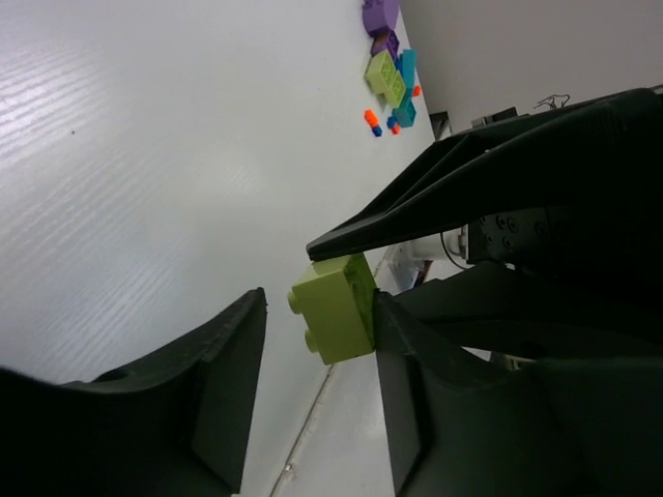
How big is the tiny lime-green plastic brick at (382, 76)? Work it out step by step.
Real size ≈ 4.5 cm
Endpoints: (373, 57), (389, 89)
Apparent size = sqrt((389 - 373)^2 + (89 - 57)^2) = 36 px
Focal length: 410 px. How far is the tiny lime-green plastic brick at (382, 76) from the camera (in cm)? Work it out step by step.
Distance from the camera = focal length * real size / apparent size = 410 * 4.5 / 36 = 51.2 cm
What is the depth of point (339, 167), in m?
0.47
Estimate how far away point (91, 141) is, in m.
0.24
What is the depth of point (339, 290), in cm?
13.7
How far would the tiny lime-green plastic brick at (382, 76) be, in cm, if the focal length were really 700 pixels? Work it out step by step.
Distance from the camera = focal length * real size / apparent size = 700 * 4.5 / 36 = 87.5 cm
